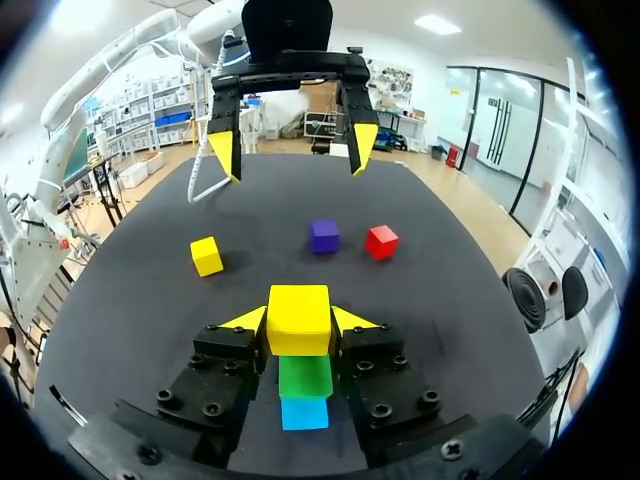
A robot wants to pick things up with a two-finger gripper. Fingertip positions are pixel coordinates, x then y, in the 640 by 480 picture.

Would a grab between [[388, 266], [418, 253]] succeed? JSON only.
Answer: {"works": false, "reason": "misses"}

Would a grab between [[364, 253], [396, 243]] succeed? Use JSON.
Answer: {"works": true}

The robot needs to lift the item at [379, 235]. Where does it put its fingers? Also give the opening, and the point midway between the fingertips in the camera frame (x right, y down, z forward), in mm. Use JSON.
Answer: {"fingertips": [[367, 258], [401, 248]], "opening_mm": 60, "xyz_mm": [103, 27, 261]}

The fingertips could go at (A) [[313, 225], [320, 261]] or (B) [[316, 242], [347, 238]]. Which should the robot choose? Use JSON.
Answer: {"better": "A", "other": "finger_hits_object"}

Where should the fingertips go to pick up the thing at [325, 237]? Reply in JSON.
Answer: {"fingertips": [[300, 227], [348, 258]]}

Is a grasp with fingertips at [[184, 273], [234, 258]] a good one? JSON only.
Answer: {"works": true}

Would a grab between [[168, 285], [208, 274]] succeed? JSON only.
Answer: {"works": false, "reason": "finger_hits_object"}

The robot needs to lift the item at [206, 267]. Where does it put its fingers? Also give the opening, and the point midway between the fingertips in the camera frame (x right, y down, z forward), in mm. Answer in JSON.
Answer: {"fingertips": [[188, 267], [228, 256]], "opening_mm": 52, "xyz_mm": [-117, 35, 232]}

